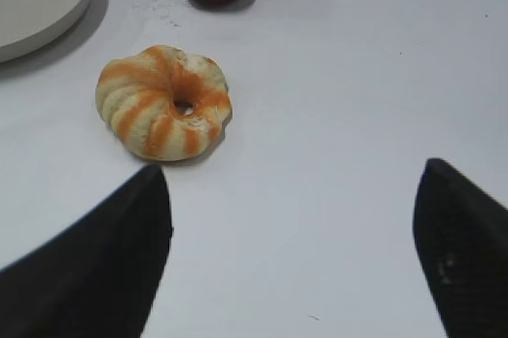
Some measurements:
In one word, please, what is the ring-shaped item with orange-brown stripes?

Bread

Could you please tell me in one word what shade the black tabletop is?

White

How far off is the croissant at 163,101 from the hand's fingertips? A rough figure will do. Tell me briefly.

From the end effector fingertips to the croissant at 163,101 it is 28 cm.

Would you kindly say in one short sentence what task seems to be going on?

The gripper seems to be approaching a food item on the table, perhaps to pick it up.

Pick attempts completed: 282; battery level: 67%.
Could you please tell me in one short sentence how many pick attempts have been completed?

282 pick attempts have been completed.

